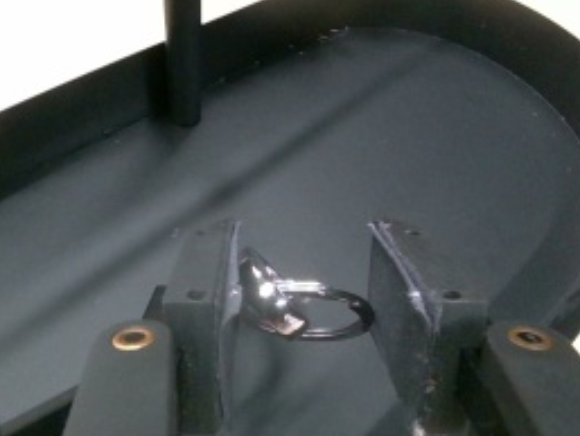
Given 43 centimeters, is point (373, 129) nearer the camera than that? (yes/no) Yes.
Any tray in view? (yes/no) Yes.
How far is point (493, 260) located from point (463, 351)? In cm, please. The actual distance between point (493, 260) and point (463, 351) is close to 11.5 centimeters.
